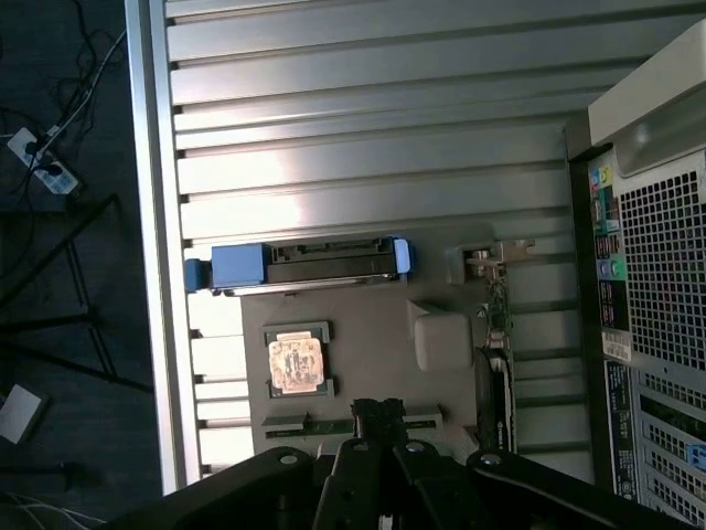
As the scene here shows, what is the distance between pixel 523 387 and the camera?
1.196 ft

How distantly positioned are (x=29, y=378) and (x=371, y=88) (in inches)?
54.78

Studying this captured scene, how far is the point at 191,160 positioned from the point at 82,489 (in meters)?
1.31

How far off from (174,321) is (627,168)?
0.37 metres

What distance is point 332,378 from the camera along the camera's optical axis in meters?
0.36

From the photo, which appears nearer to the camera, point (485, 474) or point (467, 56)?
point (485, 474)

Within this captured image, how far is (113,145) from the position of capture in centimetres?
124.4

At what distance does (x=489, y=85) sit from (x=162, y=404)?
39.5 centimetres

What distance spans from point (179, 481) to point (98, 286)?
1.05 meters

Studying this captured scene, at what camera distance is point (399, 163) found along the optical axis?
0.37 metres

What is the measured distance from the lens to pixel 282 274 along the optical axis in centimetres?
22.0

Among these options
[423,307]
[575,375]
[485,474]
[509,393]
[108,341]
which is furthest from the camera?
[108,341]

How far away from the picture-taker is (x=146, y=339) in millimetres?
1226

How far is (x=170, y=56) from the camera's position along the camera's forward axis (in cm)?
38.2

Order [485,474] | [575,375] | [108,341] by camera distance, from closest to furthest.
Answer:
1. [485,474]
2. [575,375]
3. [108,341]

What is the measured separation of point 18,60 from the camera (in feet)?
4.17

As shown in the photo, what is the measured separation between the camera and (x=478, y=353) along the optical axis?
0.32 meters

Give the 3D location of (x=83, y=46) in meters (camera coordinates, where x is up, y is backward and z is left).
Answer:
(0.654, -1.256, 0.785)

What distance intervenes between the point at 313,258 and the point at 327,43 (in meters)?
0.24

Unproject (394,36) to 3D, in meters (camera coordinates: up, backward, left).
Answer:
(0.200, -0.370, -0.037)

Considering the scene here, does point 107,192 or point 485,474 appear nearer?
point 485,474

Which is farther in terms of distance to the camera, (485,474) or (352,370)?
(352,370)

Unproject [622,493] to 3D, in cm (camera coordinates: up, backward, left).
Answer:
(-17.8, -34.3, -21.7)
